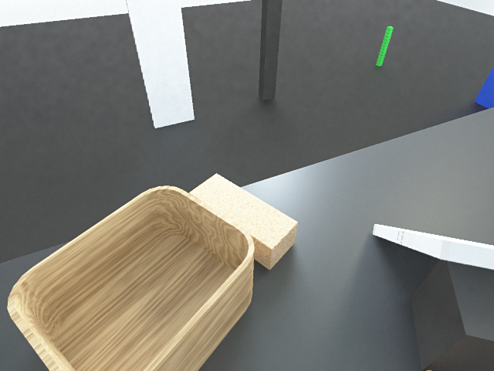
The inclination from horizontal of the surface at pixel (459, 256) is 44°.
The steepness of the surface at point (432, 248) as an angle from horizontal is 90°.
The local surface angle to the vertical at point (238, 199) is 90°.
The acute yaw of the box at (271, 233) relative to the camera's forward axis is 50°.
